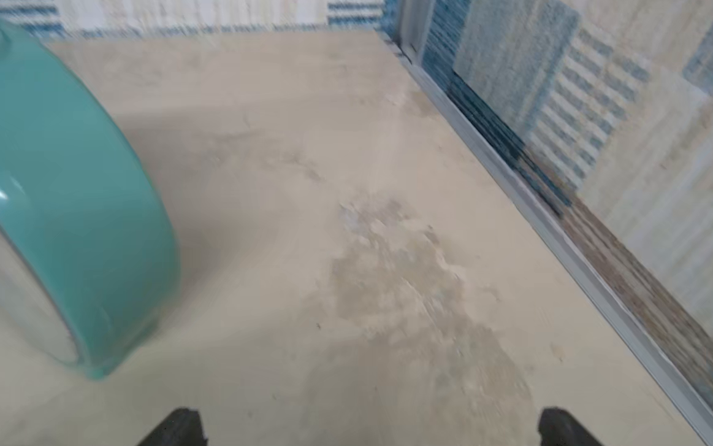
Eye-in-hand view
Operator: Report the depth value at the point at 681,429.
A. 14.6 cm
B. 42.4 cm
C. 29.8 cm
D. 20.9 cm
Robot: D
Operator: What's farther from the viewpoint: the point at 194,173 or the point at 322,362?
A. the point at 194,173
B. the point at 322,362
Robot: A
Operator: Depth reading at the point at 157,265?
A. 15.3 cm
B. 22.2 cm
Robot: A
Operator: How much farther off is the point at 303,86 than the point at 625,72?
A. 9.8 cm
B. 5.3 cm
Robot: A
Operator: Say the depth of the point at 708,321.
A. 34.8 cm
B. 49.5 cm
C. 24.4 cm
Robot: C
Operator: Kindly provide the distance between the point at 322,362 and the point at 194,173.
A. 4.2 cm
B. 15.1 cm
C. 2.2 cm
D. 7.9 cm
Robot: B
